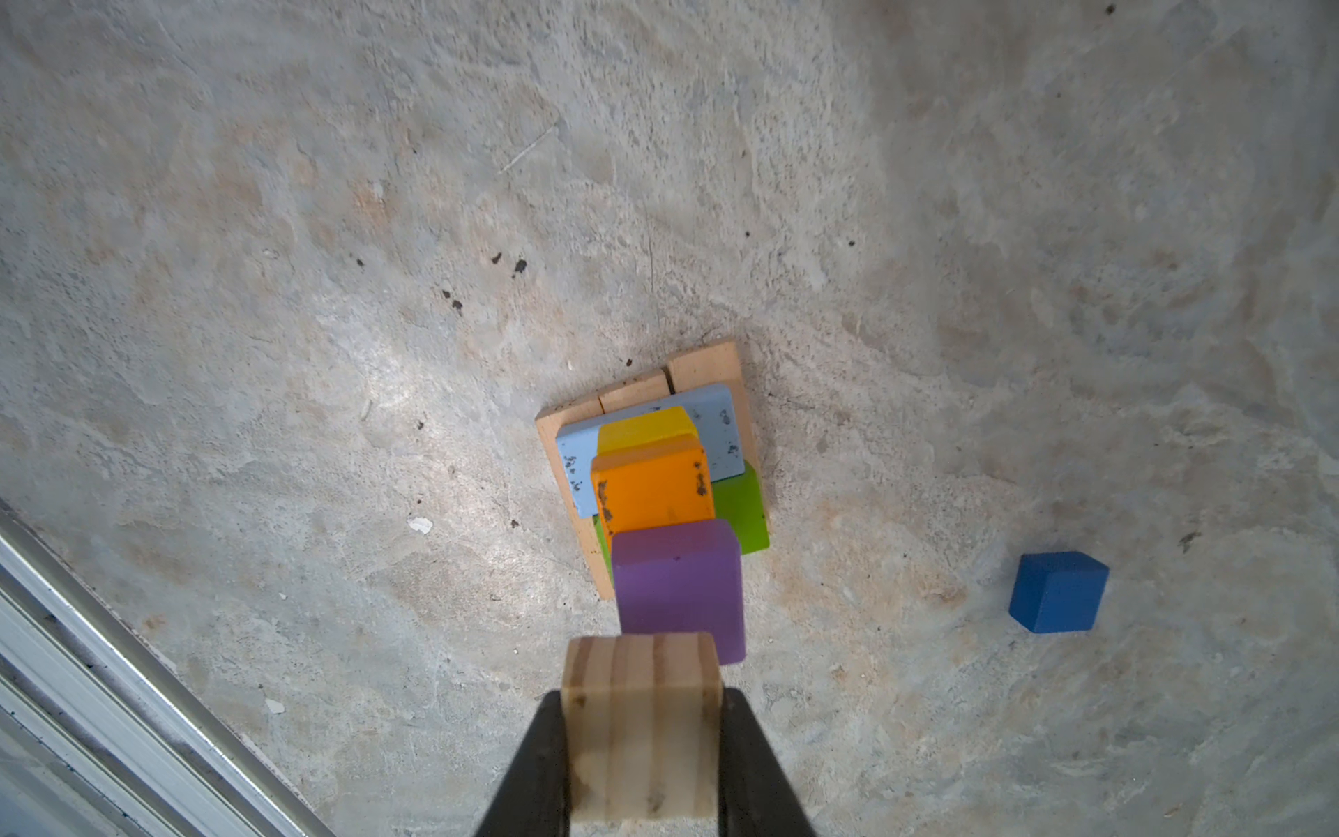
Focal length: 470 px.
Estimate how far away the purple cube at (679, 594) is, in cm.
10.4
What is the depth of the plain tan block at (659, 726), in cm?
8.5
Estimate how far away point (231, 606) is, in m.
0.196
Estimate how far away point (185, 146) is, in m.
0.149
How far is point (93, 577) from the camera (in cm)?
18.8
